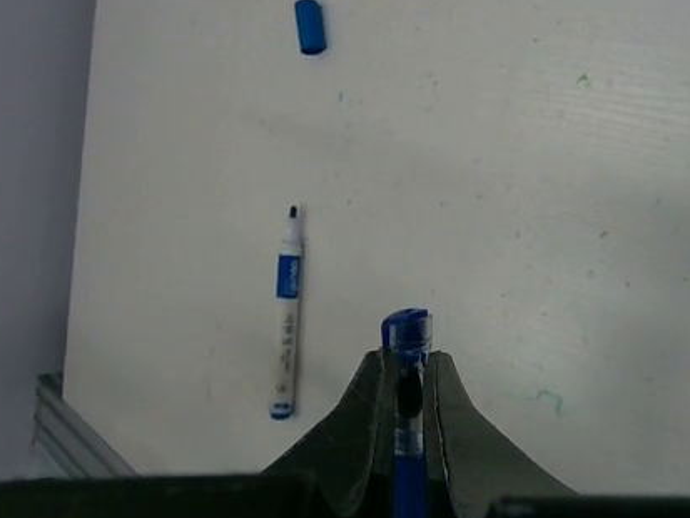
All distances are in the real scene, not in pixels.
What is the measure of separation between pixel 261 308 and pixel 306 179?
0.322ft

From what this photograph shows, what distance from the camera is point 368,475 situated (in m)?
0.080

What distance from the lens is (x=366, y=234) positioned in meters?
0.384

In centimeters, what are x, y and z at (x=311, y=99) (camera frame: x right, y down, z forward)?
(-2.0, -10.0, 41.7)

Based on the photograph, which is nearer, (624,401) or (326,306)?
(624,401)

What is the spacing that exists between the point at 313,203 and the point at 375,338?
96mm

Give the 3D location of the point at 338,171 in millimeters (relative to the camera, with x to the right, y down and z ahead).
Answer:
(-3, -53, 401)

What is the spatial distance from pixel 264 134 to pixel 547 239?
22.6 cm

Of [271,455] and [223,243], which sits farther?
[223,243]

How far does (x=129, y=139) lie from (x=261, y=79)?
0.192 metres

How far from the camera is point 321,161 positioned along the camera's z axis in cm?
41.2

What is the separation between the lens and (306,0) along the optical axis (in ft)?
1.315

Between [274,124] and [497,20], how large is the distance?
17.9cm

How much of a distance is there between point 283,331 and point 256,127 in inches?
5.59

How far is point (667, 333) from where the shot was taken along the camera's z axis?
25.8cm

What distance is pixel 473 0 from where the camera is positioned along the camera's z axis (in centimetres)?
32.5

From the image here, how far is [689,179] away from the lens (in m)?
0.251

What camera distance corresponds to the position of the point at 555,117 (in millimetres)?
294

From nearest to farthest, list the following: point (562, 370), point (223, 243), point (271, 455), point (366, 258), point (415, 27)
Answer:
point (562, 370)
point (415, 27)
point (366, 258)
point (271, 455)
point (223, 243)

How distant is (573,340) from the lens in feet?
0.951

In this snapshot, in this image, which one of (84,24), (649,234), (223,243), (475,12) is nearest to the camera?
(649,234)

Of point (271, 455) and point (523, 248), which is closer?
point (523, 248)

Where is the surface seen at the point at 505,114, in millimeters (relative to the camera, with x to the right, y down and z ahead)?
(78, -70, 313)
